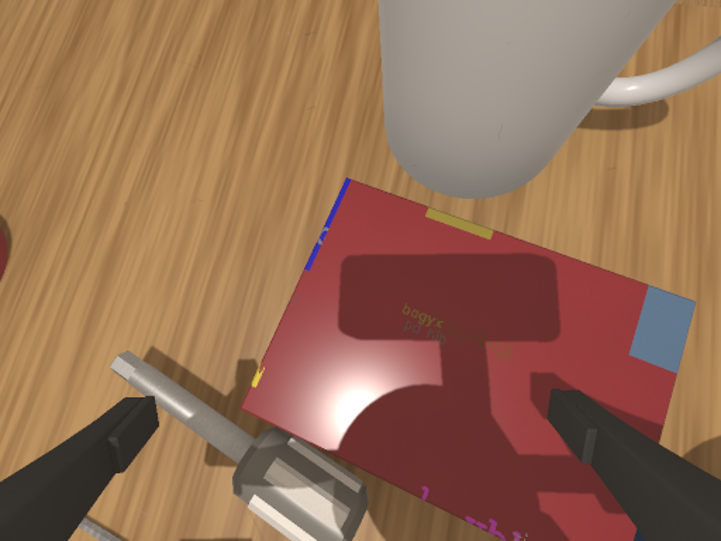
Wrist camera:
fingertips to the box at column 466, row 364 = 4.4 cm.
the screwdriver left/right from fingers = Left by 2.9 cm.
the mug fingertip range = 9.1 cm.
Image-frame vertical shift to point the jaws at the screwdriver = Down.
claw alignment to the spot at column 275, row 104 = Left by 3.7 cm, up by 9.1 cm.
